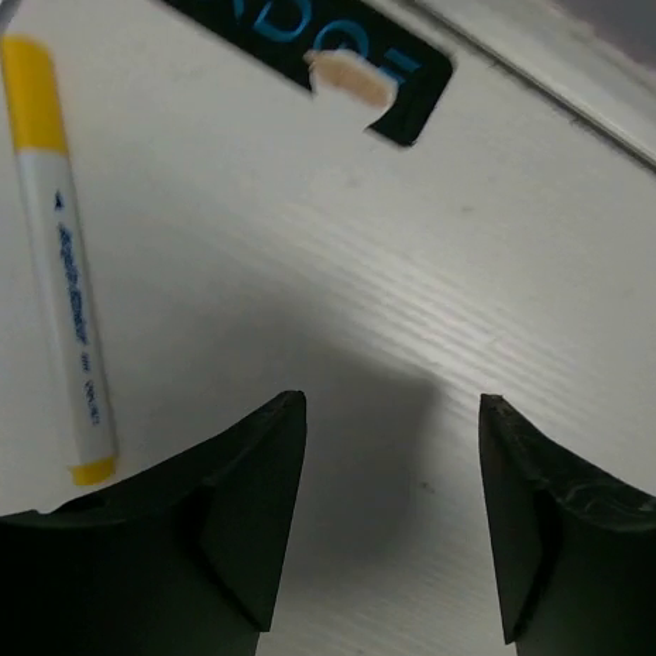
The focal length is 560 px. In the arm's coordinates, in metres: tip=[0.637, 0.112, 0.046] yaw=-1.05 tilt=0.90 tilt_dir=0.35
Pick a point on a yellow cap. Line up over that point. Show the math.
Yellow cap: pixel (30, 81)
Spot straight below the gripper: (375, 396)
Gap right in the picture: about -0.097 m
Gap up in the picture: about 0.089 m
Picture right, in the arm's axes = (cos(yaw), sin(yaw)) = (cos(-1.05), sin(-1.05)) = (0.498, -0.867)
Picture up, in the arm's axes = (-sin(yaw), cos(yaw)) = (0.867, 0.498)
Move = gap right * picture right + gap up * picture up = -0.097 * (0.498, -0.867) + 0.089 * (0.867, 0.498) = (0.029, 0.128) m
Target = tip + move = (0.637, 0.112) + (0.029, 0.128) = (0.666, 0.240) m
Distance to move = sqrt(0.029^2 + 0.128^2) = 0.131 m
Lined up to begin with (within 0.02 m)? 0.131 >= 0.02, so no
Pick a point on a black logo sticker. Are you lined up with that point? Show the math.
Black logo sticker: pixel (281, 31)
Spot straight below the gripper: (375, 396)
Gap right in the picture: about -0.029 m
Gap up in the picture: about 0.112 m
Picture right, in the arm's axes = (cos(yaw), sin(yaw)) = (cos(-1.05), sin(-1.05)) = (0.498, -0.867)
Picture up, in the arm's axes = (-sin(yaw), cos(yaw)) = (0.867, 0.498)
Move = gap right * picture right + gap up * picture up = -0.029 * (0.498, -0.867) + 0.112 * (0.867, 0.498) = (0.083, 0.081) m
Target = tip + move = (0.637, 0.112) + (0.083, 0.081) = (0.720, 0.193) m
Distance to move = sqrt(0.083^2 + 0.081^2) = 0.116 m
Lined up (within 0.02 m)? 0.116 >= 0.02, so no
